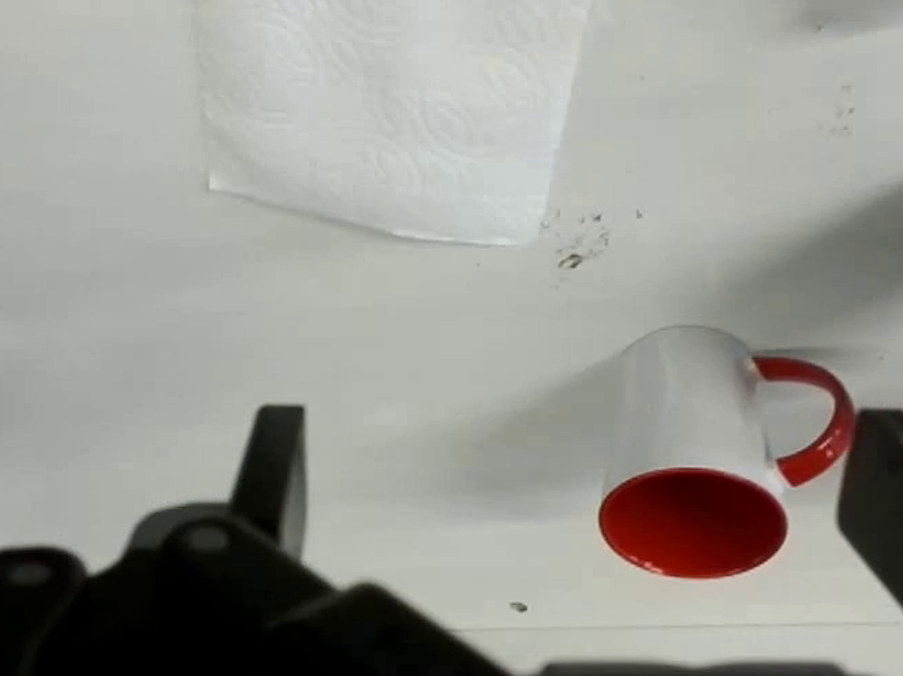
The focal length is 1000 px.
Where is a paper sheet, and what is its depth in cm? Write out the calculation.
Location: (396, 49)
Opposite edges: (197, 51), (581, 51)
Apparent size = 581 − 197 = 384 px
True size ≈ 18.0 cm
Depth = focal length × true size ÷ apparent size = 1000 × 18.0 ÷ 384 = 46.9 cm
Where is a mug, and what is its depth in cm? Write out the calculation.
Location: (683, 418)
Opposite edges: (709, 579), (744, 344)
Apparent size = √((744 − 709)² + (579 − 344)²) = 238 px
True size ≈ 12.5 cm
Depth = focal length × true size ÷ apparent size = 1000 × 12.5 ÷ 238 = 52.5 cm
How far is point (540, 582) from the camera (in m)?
0.737
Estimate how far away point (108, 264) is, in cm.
59.0
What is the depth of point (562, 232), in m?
0.514
